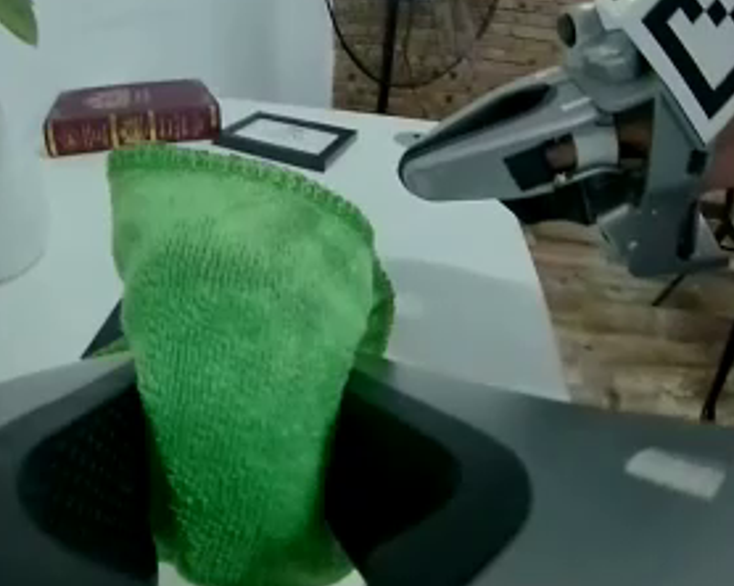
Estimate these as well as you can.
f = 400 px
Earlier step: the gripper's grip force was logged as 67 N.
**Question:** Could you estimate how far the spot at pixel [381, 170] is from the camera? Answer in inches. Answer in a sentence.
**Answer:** From where the picture was taken, the spot at pixel [381, 170] is about 17.3 in away.

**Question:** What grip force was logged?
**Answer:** The logged grip force was 67 N.

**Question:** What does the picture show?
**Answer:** A gripper holds a green cloth over a white table with a thick book and a dark frame on it, while another grey gripper is visible at the right.

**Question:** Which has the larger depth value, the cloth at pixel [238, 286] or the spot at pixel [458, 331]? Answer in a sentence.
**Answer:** Between the cloth at pixel [238, 286] and the spot at pixel [458, 331], the more distant from the lens is the spot at pixel [458, 331].

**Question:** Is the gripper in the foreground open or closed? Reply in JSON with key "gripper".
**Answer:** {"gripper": "closed"}

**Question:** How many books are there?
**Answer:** Just one book.

